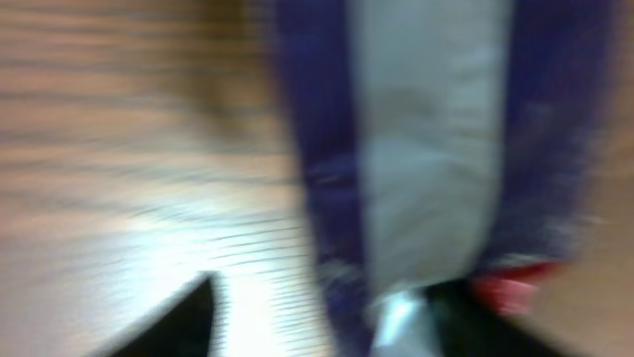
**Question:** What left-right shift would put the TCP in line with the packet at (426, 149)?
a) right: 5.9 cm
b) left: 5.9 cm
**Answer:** a

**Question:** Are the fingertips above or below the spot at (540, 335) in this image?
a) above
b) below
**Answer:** a

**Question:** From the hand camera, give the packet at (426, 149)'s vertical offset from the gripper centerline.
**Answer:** Up: 1.4 cm

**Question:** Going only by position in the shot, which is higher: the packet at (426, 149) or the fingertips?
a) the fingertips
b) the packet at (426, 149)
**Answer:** b

